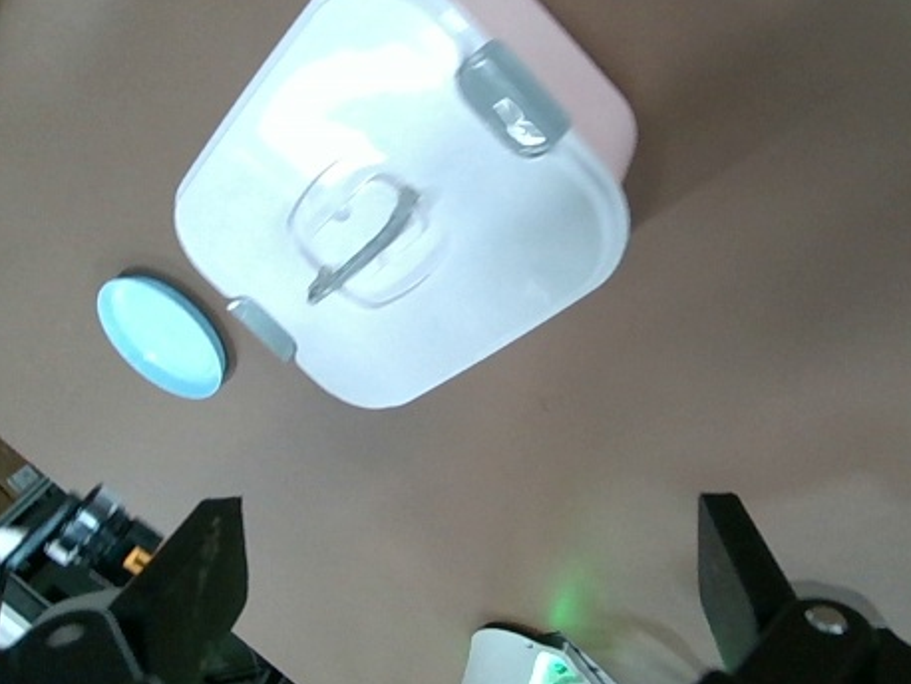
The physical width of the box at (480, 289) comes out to 329 millimetres.
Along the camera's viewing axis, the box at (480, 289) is 507 millimetres out.
